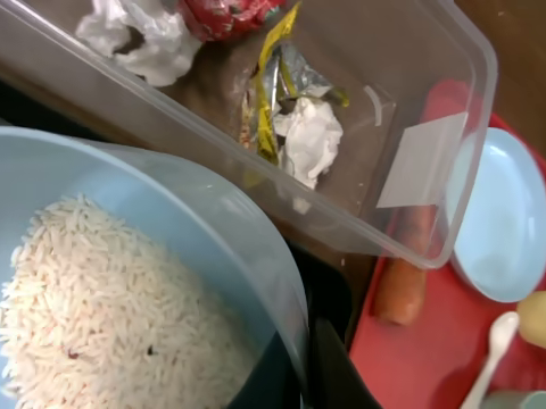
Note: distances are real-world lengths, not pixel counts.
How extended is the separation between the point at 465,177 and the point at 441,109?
0.074 metres

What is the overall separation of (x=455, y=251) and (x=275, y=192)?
0.687 feet

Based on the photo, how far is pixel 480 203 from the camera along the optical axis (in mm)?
377

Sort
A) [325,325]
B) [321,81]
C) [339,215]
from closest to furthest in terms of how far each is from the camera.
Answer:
[325,325]
[339,215]
[321,81]

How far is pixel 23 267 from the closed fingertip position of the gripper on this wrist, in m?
0.075

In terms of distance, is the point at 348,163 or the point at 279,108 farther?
the point at 348,163

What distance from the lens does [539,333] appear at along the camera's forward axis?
0.354 metres

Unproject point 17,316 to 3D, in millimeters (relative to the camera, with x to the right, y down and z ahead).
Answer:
(-65, 29, 101)

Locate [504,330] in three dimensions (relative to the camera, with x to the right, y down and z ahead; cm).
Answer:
(23.9, 13.0, 35.6)

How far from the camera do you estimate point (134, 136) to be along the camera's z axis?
243 millimetres

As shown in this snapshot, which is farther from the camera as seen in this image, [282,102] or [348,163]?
[348,163]

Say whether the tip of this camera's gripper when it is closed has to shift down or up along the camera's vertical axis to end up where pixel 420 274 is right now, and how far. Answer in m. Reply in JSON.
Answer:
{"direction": "down", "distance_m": 0.022}

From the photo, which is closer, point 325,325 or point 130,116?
point 325,325

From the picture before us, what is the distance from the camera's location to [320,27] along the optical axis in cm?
31.5

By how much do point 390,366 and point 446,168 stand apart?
0.572 feet

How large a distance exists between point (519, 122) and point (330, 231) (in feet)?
1.155

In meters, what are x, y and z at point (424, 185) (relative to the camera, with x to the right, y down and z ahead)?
(0.110, -0.014, 0.257)

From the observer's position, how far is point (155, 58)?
23.4 centimetres

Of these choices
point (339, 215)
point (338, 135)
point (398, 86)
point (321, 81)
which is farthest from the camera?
point (398, 86)

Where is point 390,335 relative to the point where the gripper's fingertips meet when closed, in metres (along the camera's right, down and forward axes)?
(0.093, 0.079, 0.214)

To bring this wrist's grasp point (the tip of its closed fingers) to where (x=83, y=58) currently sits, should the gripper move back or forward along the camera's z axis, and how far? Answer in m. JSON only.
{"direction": "forward", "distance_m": 0.057}

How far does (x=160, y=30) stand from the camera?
21.5 cm

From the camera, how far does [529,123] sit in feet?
1.458

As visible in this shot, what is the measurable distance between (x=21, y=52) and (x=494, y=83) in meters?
0.304

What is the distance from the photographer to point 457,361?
1.108ft

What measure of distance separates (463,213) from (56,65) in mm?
254

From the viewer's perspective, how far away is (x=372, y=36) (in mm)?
301
